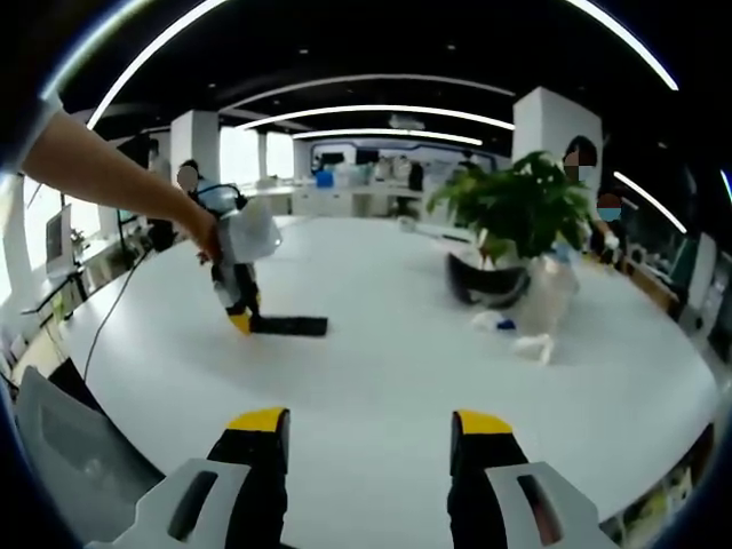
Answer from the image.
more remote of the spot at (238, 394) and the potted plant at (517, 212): The potted plant at (517, 212).
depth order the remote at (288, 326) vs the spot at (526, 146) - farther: The spot at (526, 146).
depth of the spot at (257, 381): 271 millimeters.
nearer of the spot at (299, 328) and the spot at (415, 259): The spot at (299, 328).
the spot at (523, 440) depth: 193 millimeters.
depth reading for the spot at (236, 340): 337 millimeters.
